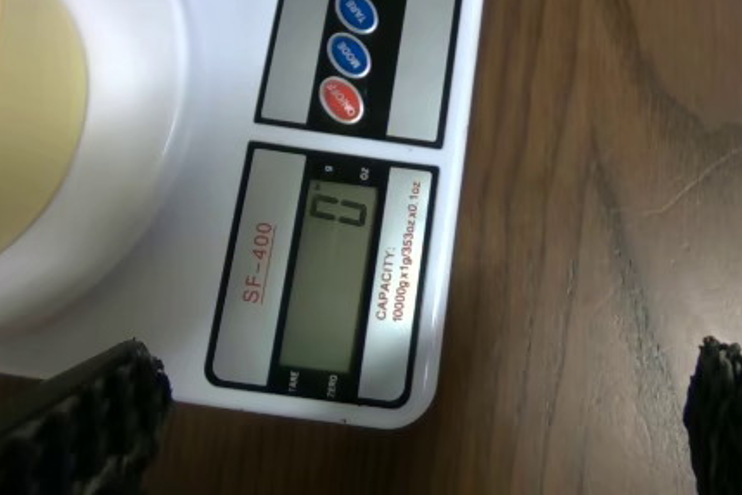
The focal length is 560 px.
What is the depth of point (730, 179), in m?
0.175
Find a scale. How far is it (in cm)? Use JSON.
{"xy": [279, 21], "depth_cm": 17.2}
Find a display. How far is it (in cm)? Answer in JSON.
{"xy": [336, 225], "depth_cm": 16.1}
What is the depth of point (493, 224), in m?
0.177
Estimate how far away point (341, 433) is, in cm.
16.7
